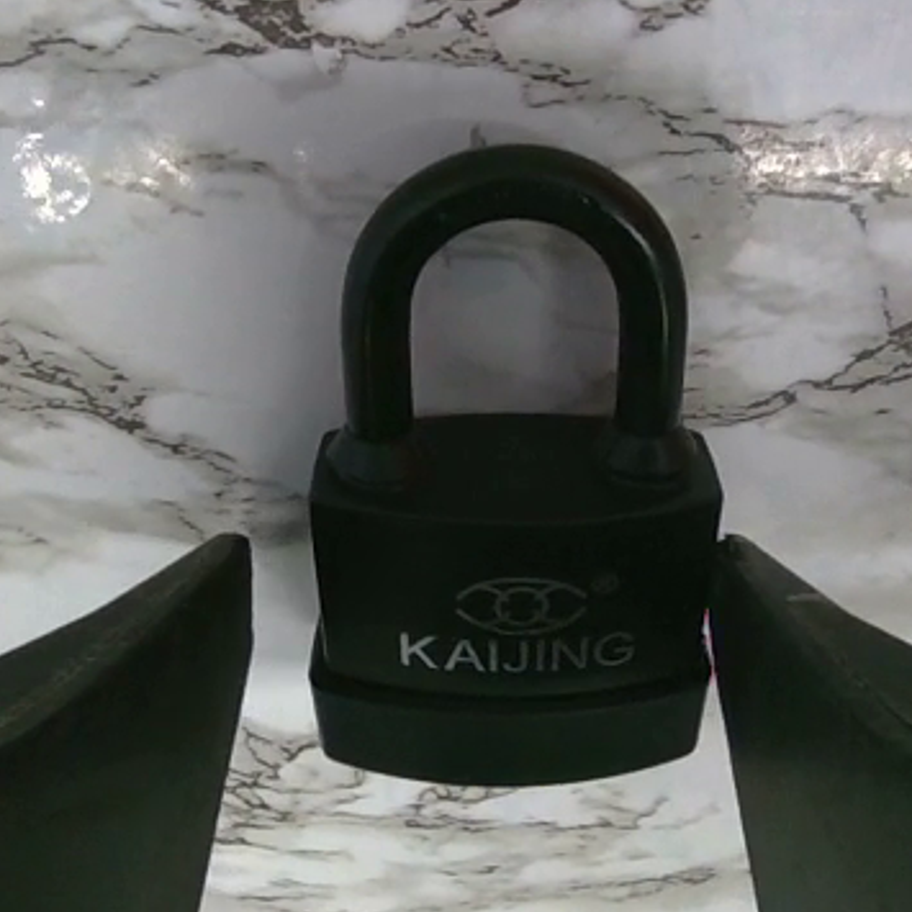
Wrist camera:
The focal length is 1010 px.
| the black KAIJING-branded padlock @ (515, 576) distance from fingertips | 1.0 in |
